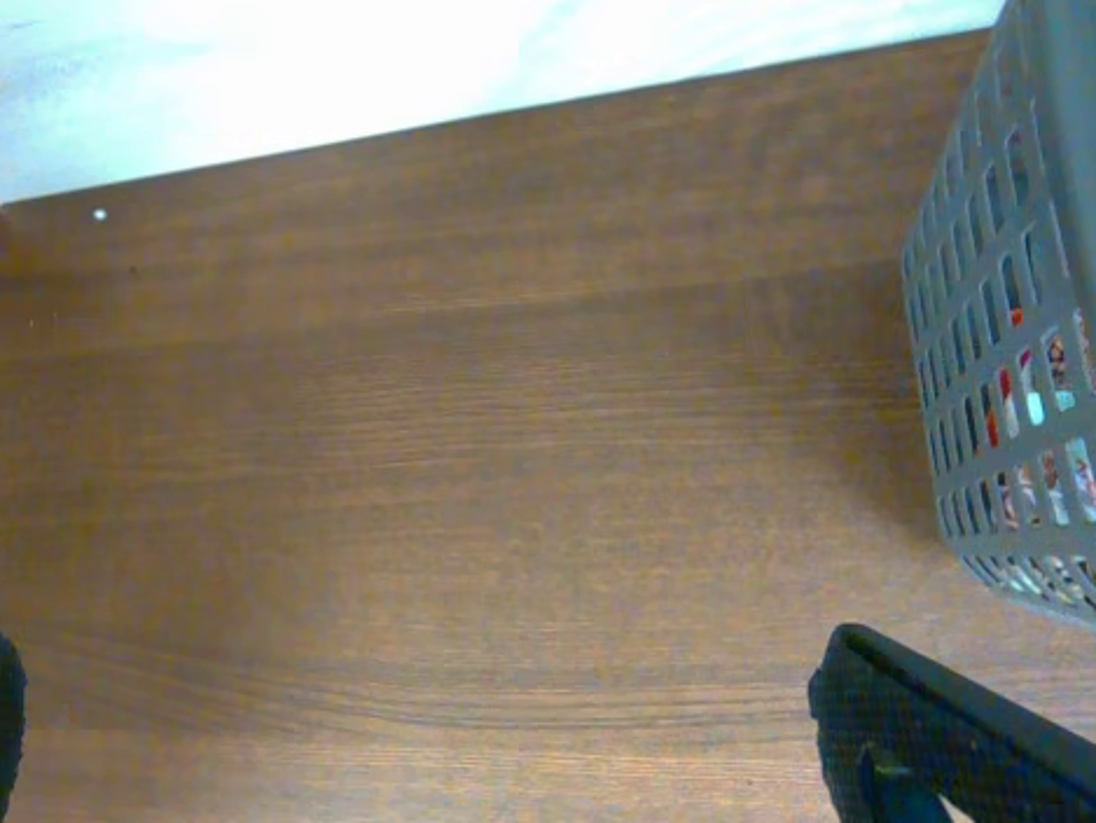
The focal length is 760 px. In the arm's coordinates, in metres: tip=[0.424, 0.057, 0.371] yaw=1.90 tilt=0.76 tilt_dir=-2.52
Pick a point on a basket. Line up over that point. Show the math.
Basket: pixel (1055, 183)
Going straight down, the gripper lands at: (611, 626)
Offset right in the picture ~ 0.137 m
Offset up in the picture ~ 0.119 m
Picture right, in the arm's axes = (cos(yaw), sin(yaw)) = (cos(1.90), sin(1.90)) = (-0.323, 0.946)
Picture up, in the arm's axes = (-sin(yaw), cos(yaw)) = (-0.946, -0.323)
Move = offset right * picture right + offset up * picture up = 0.137 * (-0.323, 0.946) + 0.119 * (-0.946, -0.323) = (-0.157, 0.091) m
New position = tip + move = (0.424, 0.057) + (-0.157, 0.091) = (0.267, 0.148) m
Length of the move = sqrt((-0.157)**2 + 0.091**2) = 0.181 m
Already lined up (within 0.02 m)? 0.181 >= 0.02, so no
